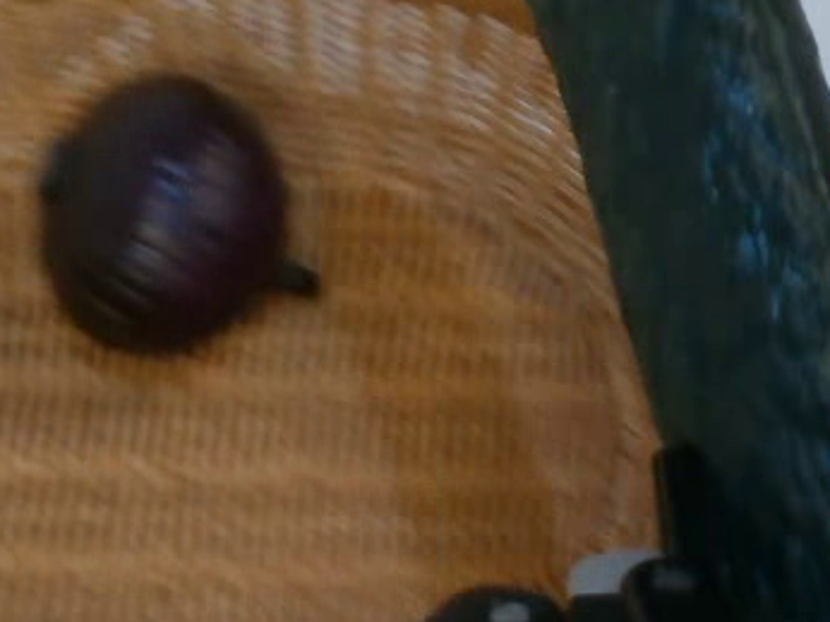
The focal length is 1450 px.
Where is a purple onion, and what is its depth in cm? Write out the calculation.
Position in the image: (164, 210)
Edges: (107, 93), (214, 332)
Apparent size = √((214 - 107)² + (332 - 93)²) = 262 px
True size ≈ 7.5 cm
Distance from the camera = focal length × true size / apparent size = 1450 × 7.5 / 262 = 41.5 cm
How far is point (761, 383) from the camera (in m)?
0.165
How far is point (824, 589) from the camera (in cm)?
16.4
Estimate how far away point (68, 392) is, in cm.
44.3
